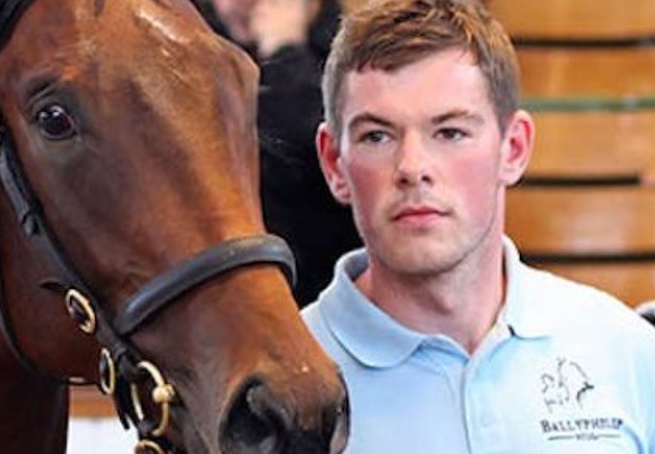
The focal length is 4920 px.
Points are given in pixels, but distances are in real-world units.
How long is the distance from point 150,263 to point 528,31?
864cm

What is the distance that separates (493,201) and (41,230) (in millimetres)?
488

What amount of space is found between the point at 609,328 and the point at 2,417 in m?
0.61

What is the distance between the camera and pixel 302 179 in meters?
7.74

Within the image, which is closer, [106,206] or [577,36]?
[106,206]

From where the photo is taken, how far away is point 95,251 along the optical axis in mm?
4307

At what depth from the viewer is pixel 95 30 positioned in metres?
4.38

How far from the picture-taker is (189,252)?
13.7ft

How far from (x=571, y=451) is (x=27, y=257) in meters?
0.56

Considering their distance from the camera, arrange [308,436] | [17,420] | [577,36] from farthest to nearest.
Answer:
[577,36] → [17,420] → [308,436]

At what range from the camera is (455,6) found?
4.67 metres

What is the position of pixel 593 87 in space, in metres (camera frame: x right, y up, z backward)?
(0.68, 0.36, -12.64)

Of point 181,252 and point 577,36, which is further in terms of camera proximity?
point 577,36

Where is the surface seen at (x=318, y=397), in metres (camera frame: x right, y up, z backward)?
(-0.01, -0.14, -3.94)

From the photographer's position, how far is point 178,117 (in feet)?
14.0

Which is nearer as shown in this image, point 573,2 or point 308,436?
point 308,436

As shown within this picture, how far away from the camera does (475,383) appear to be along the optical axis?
15.3 ft

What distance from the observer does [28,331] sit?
443 centimetres

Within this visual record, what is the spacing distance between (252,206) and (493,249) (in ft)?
1.80

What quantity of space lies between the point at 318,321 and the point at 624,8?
7877 millimetres

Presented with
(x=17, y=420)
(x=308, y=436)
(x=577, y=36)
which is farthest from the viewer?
(x=577, y=36)

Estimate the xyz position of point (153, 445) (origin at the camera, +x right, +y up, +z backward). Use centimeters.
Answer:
(-15, -19, -423)

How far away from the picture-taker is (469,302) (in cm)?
473
